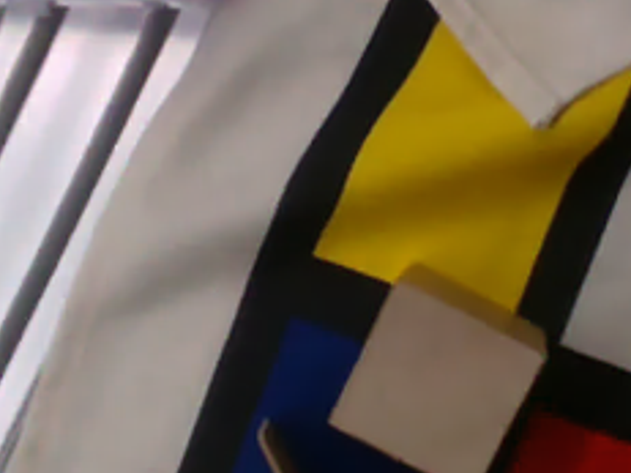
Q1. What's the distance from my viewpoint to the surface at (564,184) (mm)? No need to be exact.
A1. The depth is 469 mm.

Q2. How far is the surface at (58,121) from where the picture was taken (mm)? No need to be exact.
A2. Roughly 510 mm from the viewpoint.

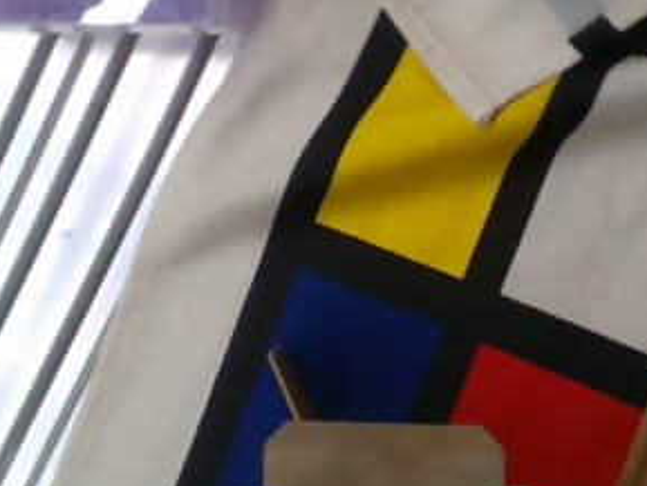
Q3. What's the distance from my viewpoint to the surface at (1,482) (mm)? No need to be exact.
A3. The depth is 591 mm.

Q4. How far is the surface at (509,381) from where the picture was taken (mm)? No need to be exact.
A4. Roughly 513 mm from the viewpoint.

